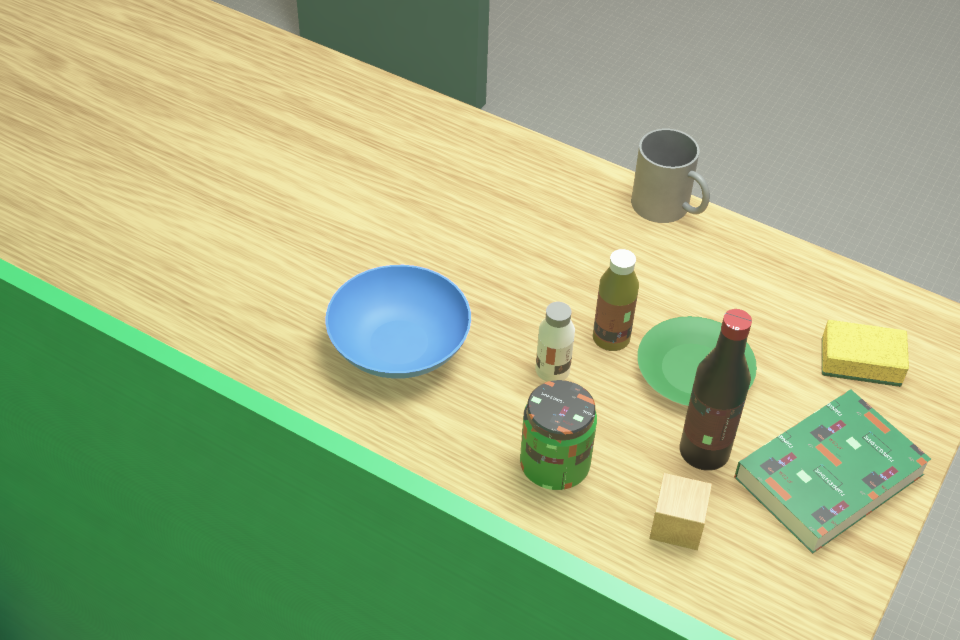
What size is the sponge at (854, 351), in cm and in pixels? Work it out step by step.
Real size ≈ 10.5 cm
Endpoints: (821, 347), (908, 359)
Apparent size = √((908 − 821)² + (359 − 347)²) = 88 px
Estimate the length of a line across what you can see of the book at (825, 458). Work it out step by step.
Real size ≈ 13.1 cm
Endpoints: (799, 422), (866, 515)
Apparent size = √((866 − 799)² + (515 − 422)²) = 115 px
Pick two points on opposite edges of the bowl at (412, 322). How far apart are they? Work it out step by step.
Real size ≈ 17.7 cm
Endpoints: (326, 322), (470, 322)
Apparent size = 470 − 326 = 144 px
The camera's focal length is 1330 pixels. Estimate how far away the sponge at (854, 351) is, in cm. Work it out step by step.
Depth = focal length × real size ÷ apparent size = 1330 × 10.5 ÷ 88 = 158.7 cm
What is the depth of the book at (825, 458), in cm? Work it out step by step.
Depth = focal length × real size ÷ apparent size = 1330 × 13.1 ÷ 115 = 151.5 cm
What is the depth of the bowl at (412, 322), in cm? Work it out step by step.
Depth = focal length × real size ÷ apparent size = 1330 × 17.7 ÷ 144 = 163.5 cm
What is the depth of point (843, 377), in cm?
164.8
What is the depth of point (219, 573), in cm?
151.7
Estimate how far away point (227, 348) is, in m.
1.659
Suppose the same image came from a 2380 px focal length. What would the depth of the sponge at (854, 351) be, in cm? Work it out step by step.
Depth = focal length × real size ÷ apparent size = 2380 × 10.5 ÷ 88 = 284.0 cm
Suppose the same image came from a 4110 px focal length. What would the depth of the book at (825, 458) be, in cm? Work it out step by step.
Depth = focal length × real size ÷ apparent size = 4110 × 13.1 ÷ 115 = 468.2 cm
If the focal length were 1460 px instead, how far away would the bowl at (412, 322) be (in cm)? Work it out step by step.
Depth = focal length × real size ÷ apparent size = 1460 × 17.7 ÷ 144 = 179.5 cm
